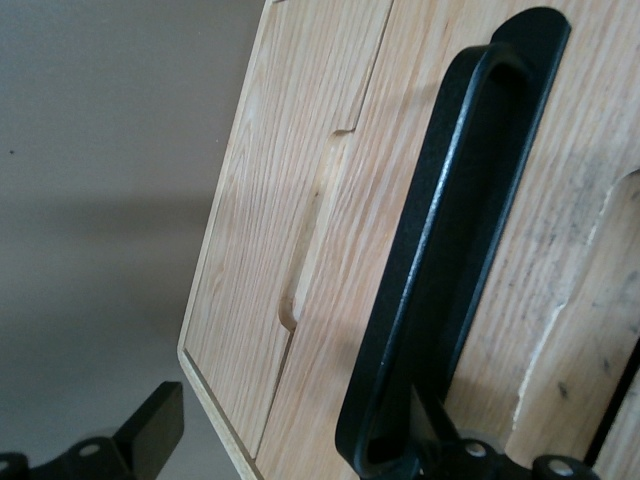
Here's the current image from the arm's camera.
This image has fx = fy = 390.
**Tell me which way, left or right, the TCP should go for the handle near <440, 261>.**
right

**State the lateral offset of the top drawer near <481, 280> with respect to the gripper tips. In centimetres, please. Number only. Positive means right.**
6.6

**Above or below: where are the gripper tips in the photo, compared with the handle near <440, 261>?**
below

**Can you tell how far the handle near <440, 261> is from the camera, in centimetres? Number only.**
12.4

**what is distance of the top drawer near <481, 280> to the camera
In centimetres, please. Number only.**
13.2

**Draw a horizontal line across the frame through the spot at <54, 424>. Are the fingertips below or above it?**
above

